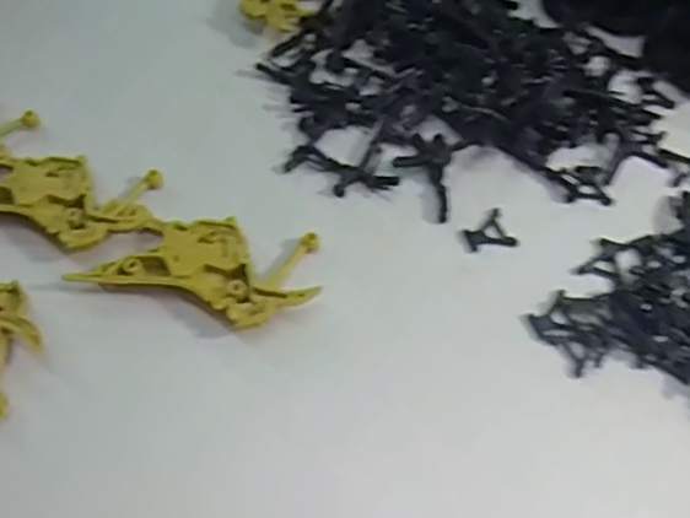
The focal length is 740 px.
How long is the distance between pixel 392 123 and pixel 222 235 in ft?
0.329

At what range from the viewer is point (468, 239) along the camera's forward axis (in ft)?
1.081

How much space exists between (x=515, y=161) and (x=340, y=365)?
0.129 meters

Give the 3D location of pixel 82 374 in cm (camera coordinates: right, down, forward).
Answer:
(-10.9, 4.8, 30.8)

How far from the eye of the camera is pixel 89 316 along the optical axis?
0.316m

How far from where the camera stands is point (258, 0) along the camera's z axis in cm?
38.9

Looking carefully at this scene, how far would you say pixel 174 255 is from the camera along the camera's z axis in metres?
0.319

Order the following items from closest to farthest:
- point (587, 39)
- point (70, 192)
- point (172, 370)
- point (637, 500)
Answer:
point (637, 500) → point (172, 370) → point (70, 192) → point (587, 39)

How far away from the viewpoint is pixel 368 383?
0.308 metres

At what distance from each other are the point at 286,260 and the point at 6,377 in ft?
0.412

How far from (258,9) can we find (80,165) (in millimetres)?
125

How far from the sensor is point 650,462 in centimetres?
28.1

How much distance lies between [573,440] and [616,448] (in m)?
0.016

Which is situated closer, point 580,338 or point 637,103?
point 580,338

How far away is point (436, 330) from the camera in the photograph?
313 mm

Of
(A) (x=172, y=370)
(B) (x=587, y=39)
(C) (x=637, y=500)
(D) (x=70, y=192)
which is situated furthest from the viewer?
(B) (x=587, y=39)

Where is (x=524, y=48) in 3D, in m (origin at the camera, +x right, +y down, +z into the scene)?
(0.090, -0.106, 0.370)

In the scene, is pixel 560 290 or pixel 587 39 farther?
pixel 587 39

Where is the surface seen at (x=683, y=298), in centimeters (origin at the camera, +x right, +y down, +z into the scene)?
(14.0, 1.7, 30.6)

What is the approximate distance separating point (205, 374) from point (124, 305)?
0.047 meters

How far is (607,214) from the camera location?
0.332m

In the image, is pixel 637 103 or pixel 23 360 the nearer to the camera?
pixel 23 360

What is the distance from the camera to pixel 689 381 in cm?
29.2
